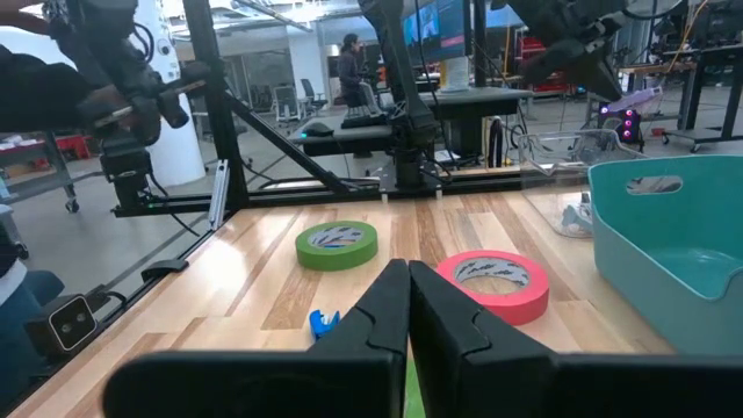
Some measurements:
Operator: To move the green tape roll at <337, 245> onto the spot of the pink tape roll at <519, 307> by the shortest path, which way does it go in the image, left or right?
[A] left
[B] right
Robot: [B] right
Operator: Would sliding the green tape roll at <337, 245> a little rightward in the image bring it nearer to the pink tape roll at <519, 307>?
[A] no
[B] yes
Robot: [B] yes
